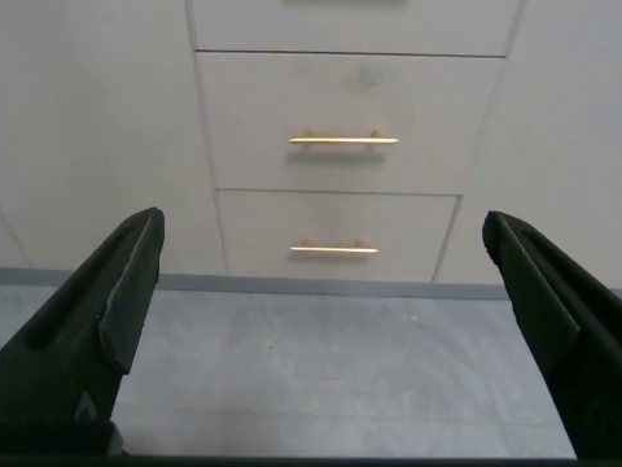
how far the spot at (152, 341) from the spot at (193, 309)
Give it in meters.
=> 0.101
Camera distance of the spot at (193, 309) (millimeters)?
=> 870
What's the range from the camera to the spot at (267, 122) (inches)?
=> 24.9
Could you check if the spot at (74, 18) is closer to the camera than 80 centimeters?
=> Yes
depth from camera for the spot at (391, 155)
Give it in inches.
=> 26.4
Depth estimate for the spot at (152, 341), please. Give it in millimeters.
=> 820
